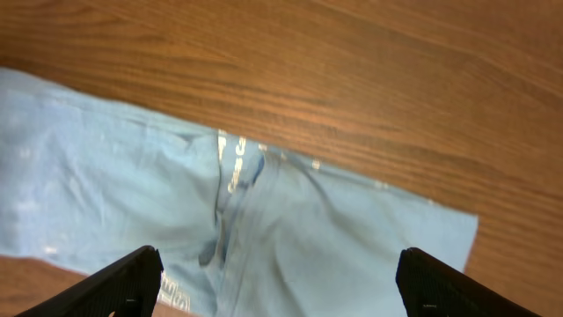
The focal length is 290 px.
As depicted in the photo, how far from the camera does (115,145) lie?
28.4 centimetres

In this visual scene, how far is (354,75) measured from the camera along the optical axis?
0.949ft

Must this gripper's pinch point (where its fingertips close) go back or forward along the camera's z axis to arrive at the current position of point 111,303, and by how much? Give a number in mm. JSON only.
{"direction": "back", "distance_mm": 26}

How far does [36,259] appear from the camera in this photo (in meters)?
0.276

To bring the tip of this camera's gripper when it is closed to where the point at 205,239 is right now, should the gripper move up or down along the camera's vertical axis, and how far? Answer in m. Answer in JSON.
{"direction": "down", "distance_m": 0.044}

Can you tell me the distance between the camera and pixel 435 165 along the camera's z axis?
0.924 feet

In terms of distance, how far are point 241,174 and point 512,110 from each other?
28.1 centimetres

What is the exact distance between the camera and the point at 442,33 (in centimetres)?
29.3

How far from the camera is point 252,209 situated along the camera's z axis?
279 mm

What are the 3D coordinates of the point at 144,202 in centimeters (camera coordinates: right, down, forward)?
(-13.2, 4.4, 27.9)

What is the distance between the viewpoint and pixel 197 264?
0.275 meters

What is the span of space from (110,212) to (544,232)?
0.425 metres

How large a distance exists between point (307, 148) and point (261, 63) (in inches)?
3.86

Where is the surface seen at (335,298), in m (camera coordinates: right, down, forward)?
(0.054, 0.135, 0.272)

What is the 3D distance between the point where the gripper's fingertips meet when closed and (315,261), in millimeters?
195

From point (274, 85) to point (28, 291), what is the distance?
0.312 metres

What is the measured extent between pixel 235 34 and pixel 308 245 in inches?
8.82

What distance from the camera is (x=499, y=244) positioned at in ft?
0.902

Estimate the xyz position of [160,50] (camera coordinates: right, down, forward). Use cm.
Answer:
(-12.2, -11.0, 29.2)

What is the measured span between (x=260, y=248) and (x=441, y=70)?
25.5cm

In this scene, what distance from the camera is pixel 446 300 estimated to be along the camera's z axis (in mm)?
69

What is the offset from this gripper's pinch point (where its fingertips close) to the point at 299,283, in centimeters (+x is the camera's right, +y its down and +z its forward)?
(2.0, 8.6, 17.8)
